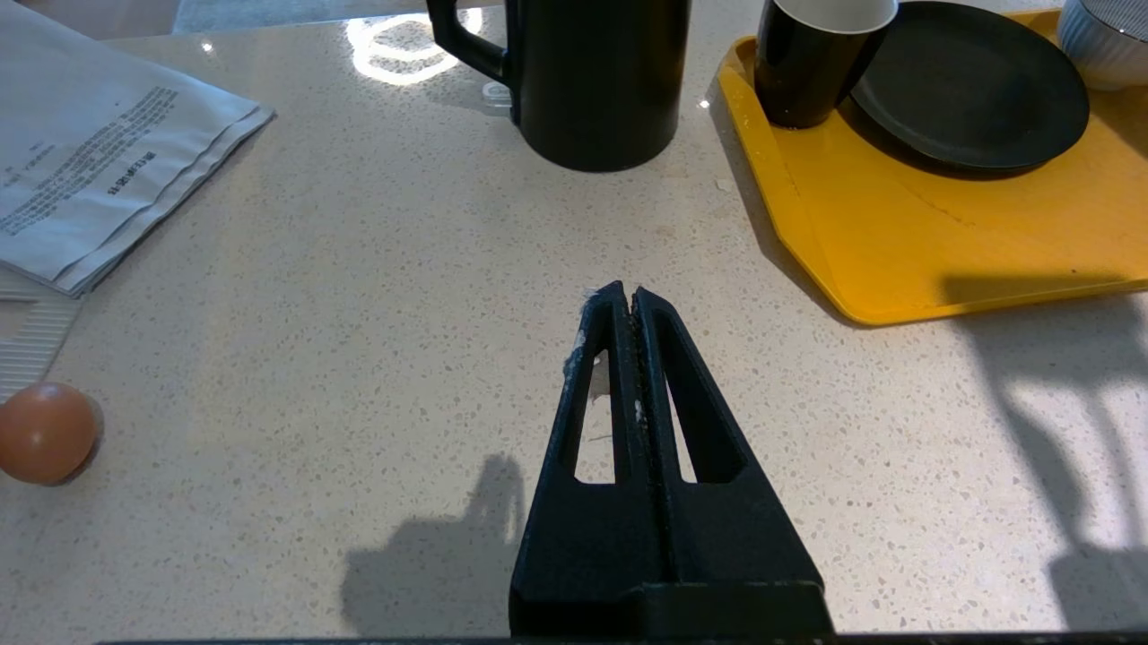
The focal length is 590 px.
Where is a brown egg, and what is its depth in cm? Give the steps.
Pixel: (46, 413)
Edges: (48, 382), (48, 483)
Size in pixels = 483 − 382 = 101 px
Physical size ≈ 5.7 cm
Distance = focal length × physical size ÷ size in pixels = 590 × 5.7 ÷ 101 = 33.3 cm
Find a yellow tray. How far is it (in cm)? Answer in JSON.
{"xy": [922, 245], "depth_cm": 42.9}
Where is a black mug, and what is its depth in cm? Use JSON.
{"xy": [587, 65], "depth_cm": 38.9}
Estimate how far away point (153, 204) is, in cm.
43.4
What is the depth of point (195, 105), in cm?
48.5
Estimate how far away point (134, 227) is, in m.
0.422
